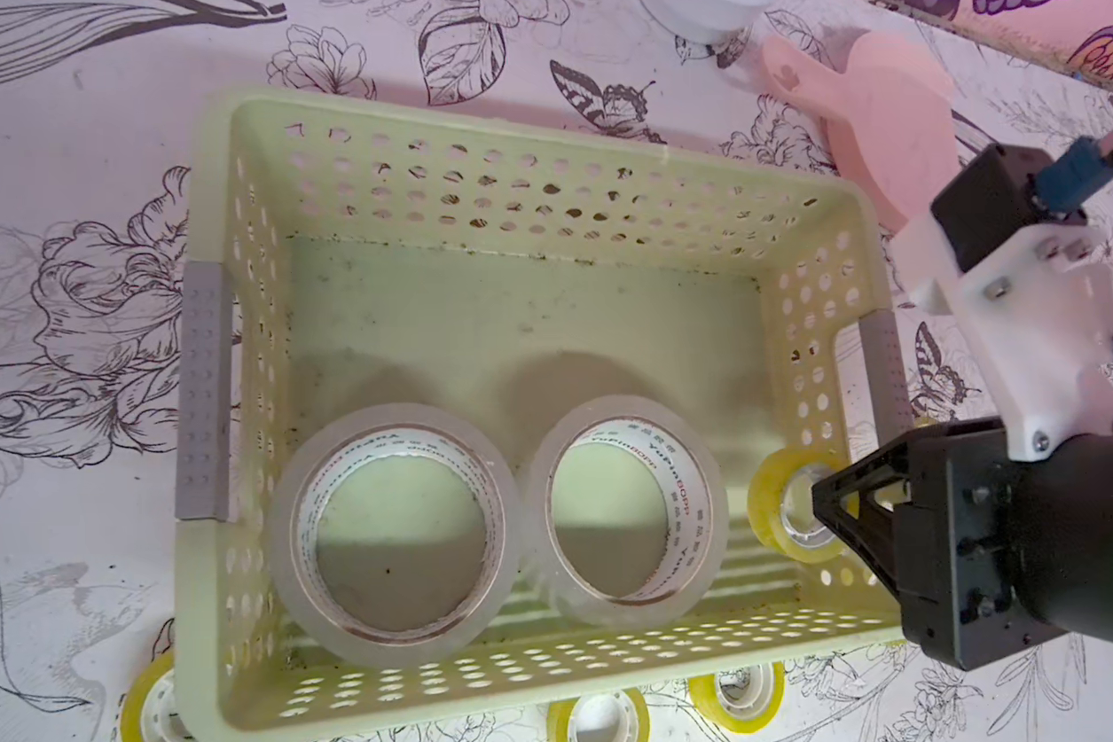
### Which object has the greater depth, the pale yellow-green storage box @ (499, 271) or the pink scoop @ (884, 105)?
The pink scoop.

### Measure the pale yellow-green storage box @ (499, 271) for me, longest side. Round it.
30 cm.

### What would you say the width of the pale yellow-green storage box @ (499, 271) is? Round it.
21 cm.

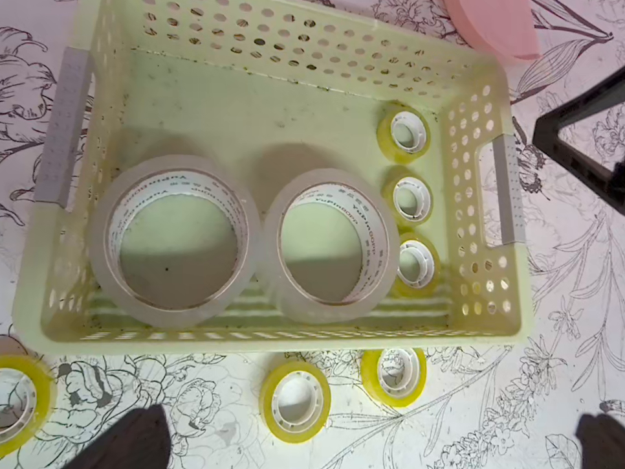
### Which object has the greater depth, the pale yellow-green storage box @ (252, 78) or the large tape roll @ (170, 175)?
The pale yellow-green storage box.

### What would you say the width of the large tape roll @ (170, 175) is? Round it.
10 cm.

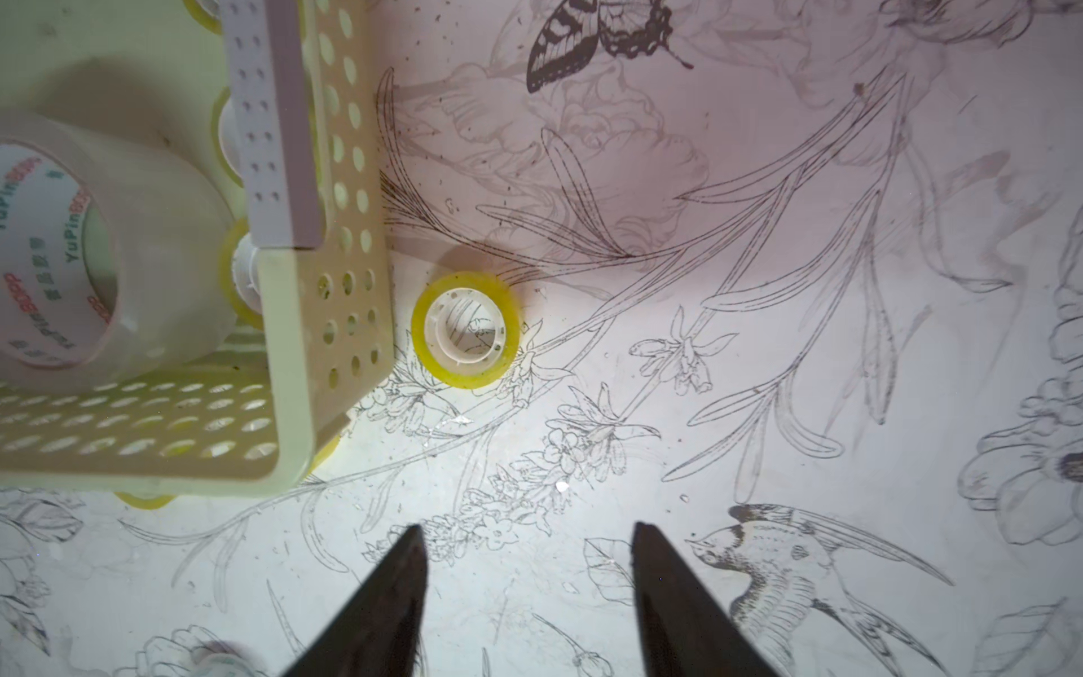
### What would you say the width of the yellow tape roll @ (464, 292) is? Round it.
5 cm.

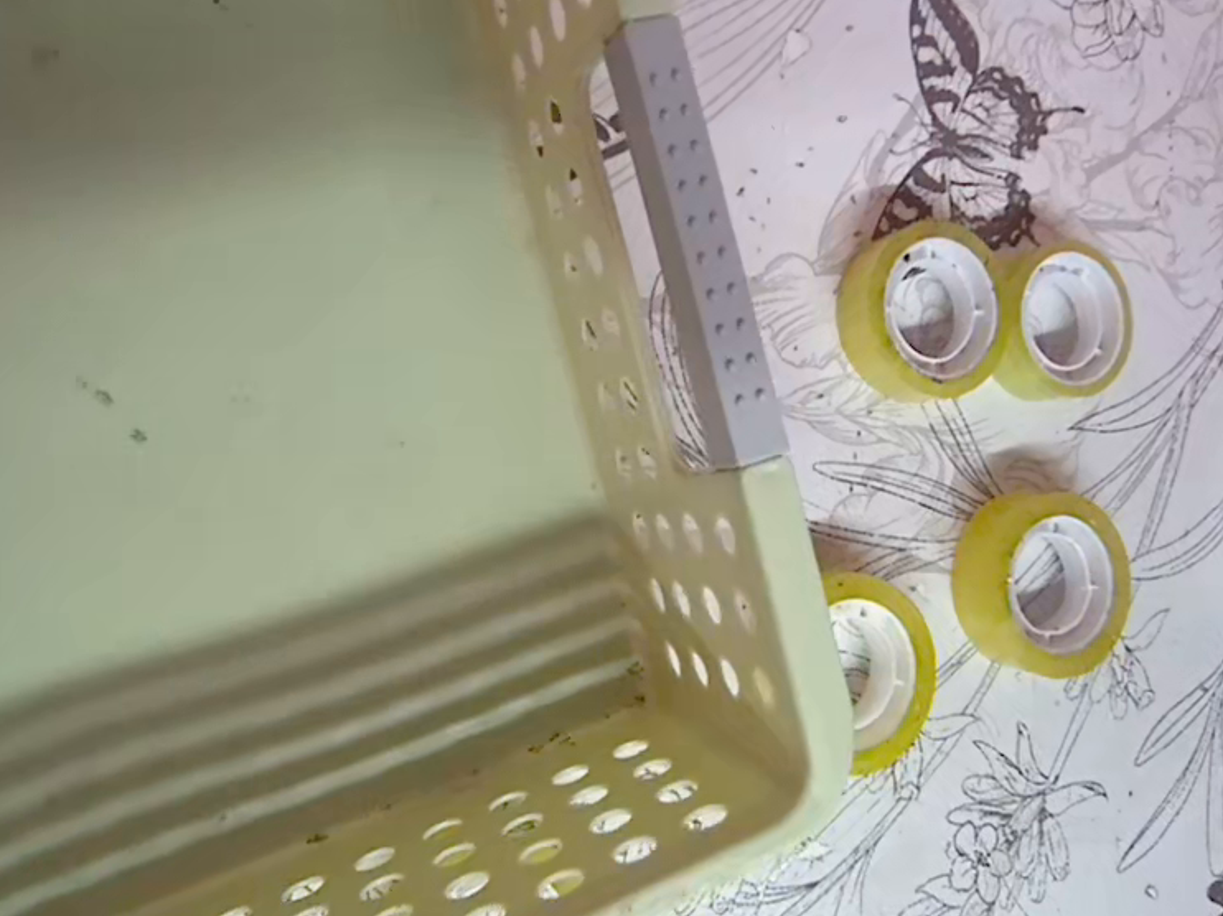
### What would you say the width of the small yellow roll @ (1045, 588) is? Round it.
5 cm.

